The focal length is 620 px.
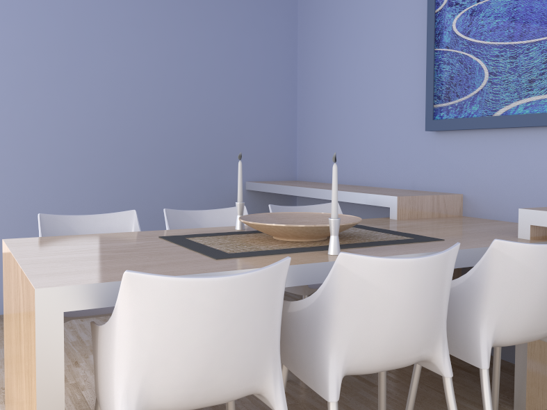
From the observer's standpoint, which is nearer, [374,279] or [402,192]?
[374,279]

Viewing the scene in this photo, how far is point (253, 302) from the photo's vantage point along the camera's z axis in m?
1.53

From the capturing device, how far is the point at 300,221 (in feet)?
8.74

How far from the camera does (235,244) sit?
90.5 inches

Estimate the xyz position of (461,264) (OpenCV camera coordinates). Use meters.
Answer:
(0.68, 0.21, 2.24)

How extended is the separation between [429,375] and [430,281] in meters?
1.37

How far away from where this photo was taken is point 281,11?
4.84 meters

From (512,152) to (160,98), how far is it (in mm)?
2469

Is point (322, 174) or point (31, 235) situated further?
point (322, 174)

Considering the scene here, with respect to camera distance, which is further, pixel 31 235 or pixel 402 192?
pixel 31 235

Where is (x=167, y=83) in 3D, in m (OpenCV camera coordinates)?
(-0.77, -0.89, 4.45)

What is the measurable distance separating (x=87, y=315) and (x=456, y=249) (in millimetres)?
1491

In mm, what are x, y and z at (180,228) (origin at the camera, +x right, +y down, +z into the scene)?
(-459, 118, 3043)

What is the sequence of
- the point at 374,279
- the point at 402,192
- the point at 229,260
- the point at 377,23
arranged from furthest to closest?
the point at 377,23
the point at 402,192
the point at 229,260
the point at 374,279

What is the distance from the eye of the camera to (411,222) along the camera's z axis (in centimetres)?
309

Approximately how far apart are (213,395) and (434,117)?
241cm

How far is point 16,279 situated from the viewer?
77.5 inches

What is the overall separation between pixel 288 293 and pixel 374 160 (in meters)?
1.27

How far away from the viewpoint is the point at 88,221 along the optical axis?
2.87m

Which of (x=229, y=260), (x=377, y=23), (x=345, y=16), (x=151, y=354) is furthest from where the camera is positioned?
(x=345, y=16)

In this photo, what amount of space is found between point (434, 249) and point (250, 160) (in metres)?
2.75

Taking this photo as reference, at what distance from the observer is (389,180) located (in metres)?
3.97

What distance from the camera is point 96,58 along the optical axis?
4198 millimetres
